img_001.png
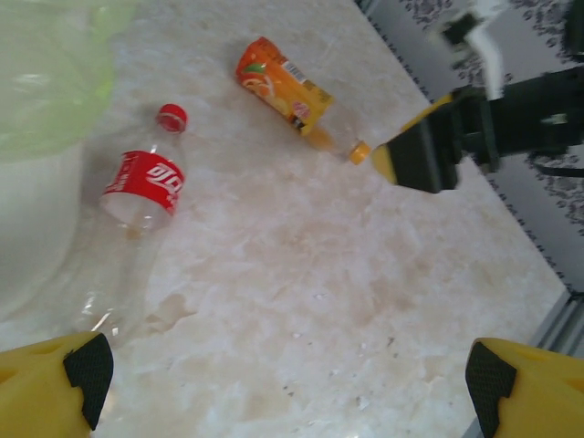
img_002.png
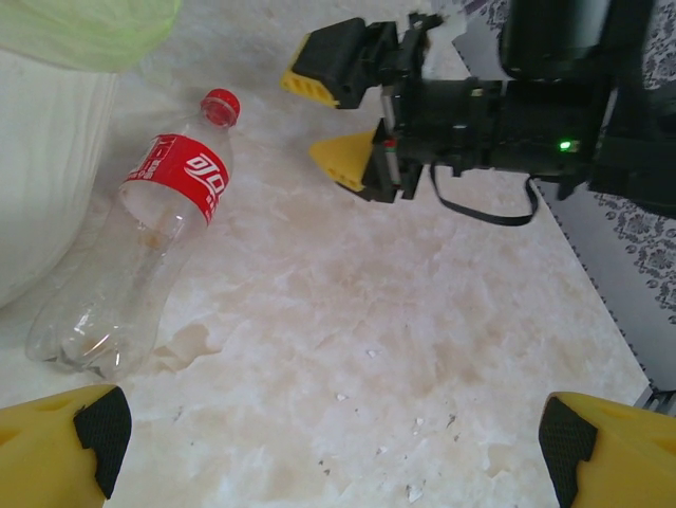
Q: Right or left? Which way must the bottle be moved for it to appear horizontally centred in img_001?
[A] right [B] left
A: A
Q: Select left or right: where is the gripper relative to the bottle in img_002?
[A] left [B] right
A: B
